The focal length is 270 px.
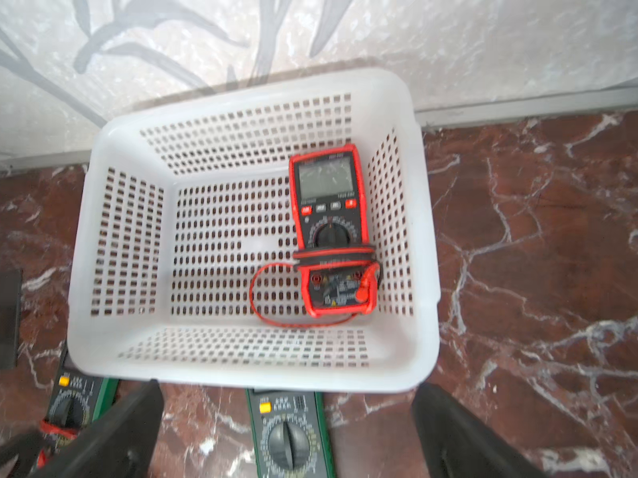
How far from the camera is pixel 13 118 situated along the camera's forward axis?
355 mm

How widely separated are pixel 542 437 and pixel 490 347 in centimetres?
8.2

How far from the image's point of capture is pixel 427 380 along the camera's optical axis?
1.002 feet

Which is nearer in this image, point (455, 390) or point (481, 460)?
point (481, 460)

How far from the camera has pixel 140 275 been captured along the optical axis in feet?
1.038

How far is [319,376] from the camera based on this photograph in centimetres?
21.8

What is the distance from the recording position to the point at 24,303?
1.228ft

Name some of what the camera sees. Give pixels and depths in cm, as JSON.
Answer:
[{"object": "red multimeter", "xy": [329, 215], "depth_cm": 28.6}]

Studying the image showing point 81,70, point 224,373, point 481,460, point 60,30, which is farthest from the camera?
point 81,70

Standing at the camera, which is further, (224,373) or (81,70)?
(81,70)

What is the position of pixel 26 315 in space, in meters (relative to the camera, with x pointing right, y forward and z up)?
(-0.465, 0.370, -0.114)

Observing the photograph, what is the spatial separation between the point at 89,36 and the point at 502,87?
47.4cm

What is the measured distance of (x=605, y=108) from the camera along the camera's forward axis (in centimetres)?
34.3

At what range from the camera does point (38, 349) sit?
357mm

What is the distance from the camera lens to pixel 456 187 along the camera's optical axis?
34.1 centimetres

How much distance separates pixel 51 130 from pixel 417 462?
0.661 m

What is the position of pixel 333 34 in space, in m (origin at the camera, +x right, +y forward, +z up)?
(0.013, 0.276, 0.193)

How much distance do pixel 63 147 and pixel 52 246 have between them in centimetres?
17.2
